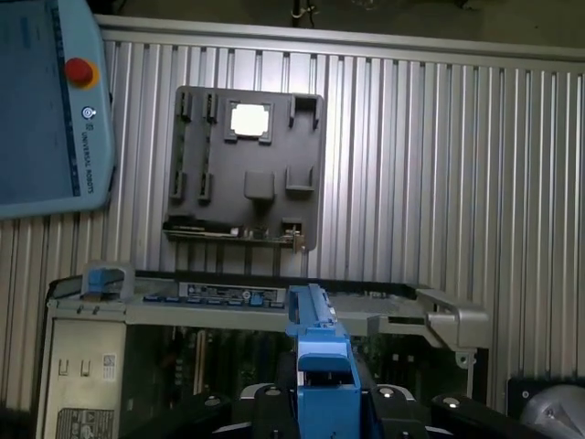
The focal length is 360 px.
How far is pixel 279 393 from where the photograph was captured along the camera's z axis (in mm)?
99

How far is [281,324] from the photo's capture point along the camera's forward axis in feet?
1.085

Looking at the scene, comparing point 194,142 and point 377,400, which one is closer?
point 377,400

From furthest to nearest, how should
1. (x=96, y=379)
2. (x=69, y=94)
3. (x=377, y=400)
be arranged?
(x=69, y=94) > (x=96, y=379) > (x=377, y=400)

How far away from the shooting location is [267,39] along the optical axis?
20.33 inches

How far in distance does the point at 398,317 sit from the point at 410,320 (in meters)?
0.013

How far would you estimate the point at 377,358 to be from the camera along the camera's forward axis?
483mm

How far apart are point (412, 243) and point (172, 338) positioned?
0.346 meters

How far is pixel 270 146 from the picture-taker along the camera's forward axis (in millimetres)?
496

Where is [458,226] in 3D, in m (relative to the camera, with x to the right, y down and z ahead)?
(0.238, 0.004, 0.513)

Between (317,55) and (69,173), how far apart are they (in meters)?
0.374

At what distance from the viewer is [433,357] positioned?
0.444 meters

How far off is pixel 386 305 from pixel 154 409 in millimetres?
296

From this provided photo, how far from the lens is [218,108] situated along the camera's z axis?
0.493 metres

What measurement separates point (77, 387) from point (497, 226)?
1.800 feet

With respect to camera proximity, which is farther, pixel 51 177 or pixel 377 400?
pixel 51 177

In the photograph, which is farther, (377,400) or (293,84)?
(293,84)

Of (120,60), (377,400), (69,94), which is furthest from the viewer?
(120,60)

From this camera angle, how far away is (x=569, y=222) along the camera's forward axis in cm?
52.2

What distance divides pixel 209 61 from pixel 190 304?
1.130 feet

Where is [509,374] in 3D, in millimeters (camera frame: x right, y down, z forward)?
(314, 217, 512)

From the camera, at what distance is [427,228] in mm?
510

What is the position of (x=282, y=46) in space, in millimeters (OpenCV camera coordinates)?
(-13, -254, 513)
